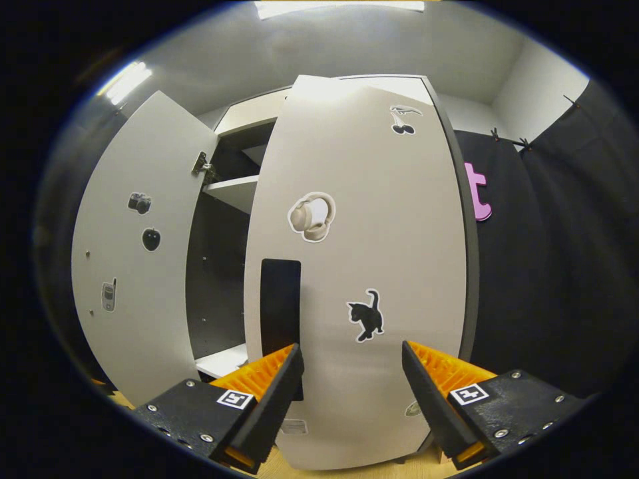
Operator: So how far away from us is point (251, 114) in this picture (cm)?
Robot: I'd say 40.9 centimeters.
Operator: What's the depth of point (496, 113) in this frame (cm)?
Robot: 106.2 centimeters, roughly.
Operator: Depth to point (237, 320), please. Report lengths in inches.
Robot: That's 20.9 inches.
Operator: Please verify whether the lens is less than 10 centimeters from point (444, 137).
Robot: No
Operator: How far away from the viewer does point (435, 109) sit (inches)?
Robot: I'd say 10.8 inches.
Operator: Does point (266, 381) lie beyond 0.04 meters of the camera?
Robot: Yes
